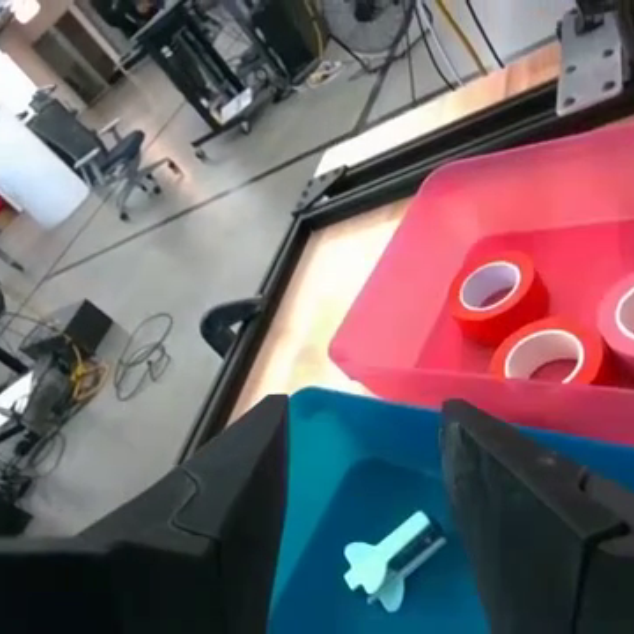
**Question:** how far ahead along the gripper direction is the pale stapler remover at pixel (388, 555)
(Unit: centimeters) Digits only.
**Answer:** 13.5

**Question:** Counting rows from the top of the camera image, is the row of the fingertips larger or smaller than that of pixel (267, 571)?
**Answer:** smaller

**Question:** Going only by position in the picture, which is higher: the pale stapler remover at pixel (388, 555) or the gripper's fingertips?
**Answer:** the gripper's fingertips

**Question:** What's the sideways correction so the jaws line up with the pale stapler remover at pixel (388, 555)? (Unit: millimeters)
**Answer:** right 28

